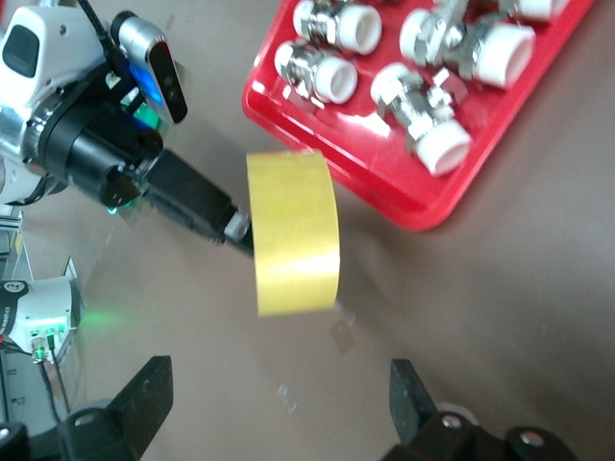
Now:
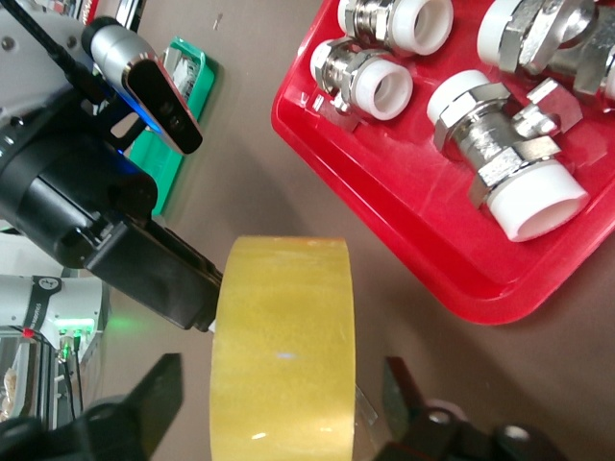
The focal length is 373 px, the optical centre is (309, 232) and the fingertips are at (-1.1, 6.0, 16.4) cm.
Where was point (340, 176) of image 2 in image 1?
[308, 145]
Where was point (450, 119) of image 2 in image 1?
[387, 98]
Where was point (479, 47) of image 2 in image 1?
[401, 49]
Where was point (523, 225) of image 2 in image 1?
[438, 162]
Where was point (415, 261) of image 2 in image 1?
[371, 197]
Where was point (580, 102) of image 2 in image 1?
[465, 84]
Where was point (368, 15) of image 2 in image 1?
[319, 24]
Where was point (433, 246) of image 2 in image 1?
[383, 186]
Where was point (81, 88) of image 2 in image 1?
[112, 63]
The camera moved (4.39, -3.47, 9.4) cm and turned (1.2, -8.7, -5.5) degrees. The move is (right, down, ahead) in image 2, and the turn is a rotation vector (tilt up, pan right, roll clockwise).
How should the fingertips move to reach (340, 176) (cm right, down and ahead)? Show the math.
Same point in image 1: (308, 145)
Lens distortion: small
With the camera's turn undone = (308, 145) rotated by (-1.2, 8.7, 5.5) degrees = (373, 155)
Shift in x = 373 - 340 = 33 px
Pixels from centre = 373 - 309 = 64 px
Depth = (focal length * move right - pixels from centre * move ahead) / shift = (373 * 4.39 - 64 * 9.4) / 33 = (1637.47 - 601.6) / 33 = 1035.87 / 33 = 31.4 cm
Right of the camera = (x - centre x) * depth / focal length = (340 - 309) * 31.4 / 373 = 2.6 cm
Down from the camera = (y - centre y) * depth / focal length = (176 - 232) * 31.4 / 373 = -4.7 cm
From the fingertips = (right, down, depth) - fingertips = (2.6, -4.7, 31.4) - (-1.1, 6.0, 16.4) = (3.7, -10.7, 15.0) cm
Between the fingers? no
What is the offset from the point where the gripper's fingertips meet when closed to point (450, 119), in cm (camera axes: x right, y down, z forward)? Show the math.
Same point in image 1: (387, 98)
Lens distortion: small, but the shift is too small to rely on once the turn is undone
Estimated depth ≈ 21.5 cm
Right of the camera = (x - centre x) * depth / focal length = (450 - 309) * 21.5 / 373 = 8.1 cm
Down from the camera = (y - centre y) * depth / focal length = (119 - 232) * 21.5 / 373 = -6.5 cm
From the fingertips = (right, down, depth) - fingertips = (8.1, -6.5, 21.5) - (-1.1, 6.0, 16.4) = (9.2, -12.5, 5.1) cm
Between the fingers? no
